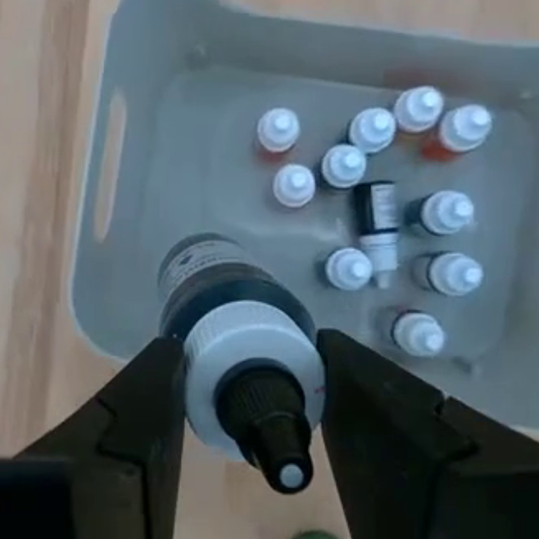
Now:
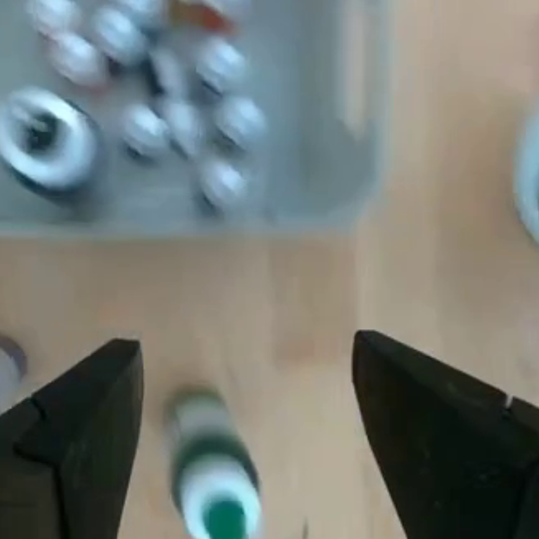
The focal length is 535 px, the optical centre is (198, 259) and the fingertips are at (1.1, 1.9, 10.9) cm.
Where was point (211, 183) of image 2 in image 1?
[408, 333]
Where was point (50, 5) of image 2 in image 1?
[278, 124]
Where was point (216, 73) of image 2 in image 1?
[437, 218]
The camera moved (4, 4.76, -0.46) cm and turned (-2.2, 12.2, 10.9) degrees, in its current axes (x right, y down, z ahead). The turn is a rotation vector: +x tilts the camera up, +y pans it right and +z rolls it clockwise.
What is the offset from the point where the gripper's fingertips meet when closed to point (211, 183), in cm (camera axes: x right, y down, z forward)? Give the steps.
Same point in image 1: (408, 333)
Lens distortion: small
Without the rotation = (408, 333) rotated by (2.2, -12.2, -10.9) degrees = (293, 280)
Shift in y = 280 - 183 = 97 px
Pixels from centre = 280 - 259 = 21 px
Depth = (focal length · move down - pixels from centre · move ahead) / shift = (535 · 4.76 - 21 · (-0.46)) / 97 = (2546.6 - (-9.66)) / 97 = 2556.26 / 97 = 26.4 cm
Right of the camera = (x - centre x) · depth / focal length = (211 - 198) · 26.4 / 535 = 0.6 cm
Down from the camera = (y - centre y) · depth / focal length = (183 - 259) · 26.4 / 535 = -3.8 cm
Offset = (right, down, depth) - fingertips = (0.6, -3.8, 26.4) - (1.1, 1.9, 10.9) = (-0.5, -5.7, 15.5) cm
Between the fingers? no
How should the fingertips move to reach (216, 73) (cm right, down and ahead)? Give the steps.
Same point in image 1: (437, 218)
Lens distortion: small
Without the rotation = (437, 218) rotated by (2.2, -12.2, -10.9) degrees = (299, 169)
Shift in y = 169 - 73 = 96 px
Pixels from centre = 169 - 259 = -90 px
Depth = (focal length · move down - pixels from centre · move ahead) / shift = (535 · 4.76 - (-90) · (-0.46)) / 96 = (2546.6 - 41.4) / 96 = 2505.2 / 96 = 26.1 cm
Right of the camera = (x - centre x) · depth / focal length = (216 - 198) · 26.1 / 535 = 0.9 cm
Down from the camera = (y - centre y) · depth / focal length = (73 - 259) · 26.1 / 535 = -9.1 cm
Offset = (right, down, depth) - fingertips = (0.9, -9.1, 26.1) - (1.1, 1.9, 10.9) = (-0.2, -11.0, 15.2) cm
Between the fingers? no
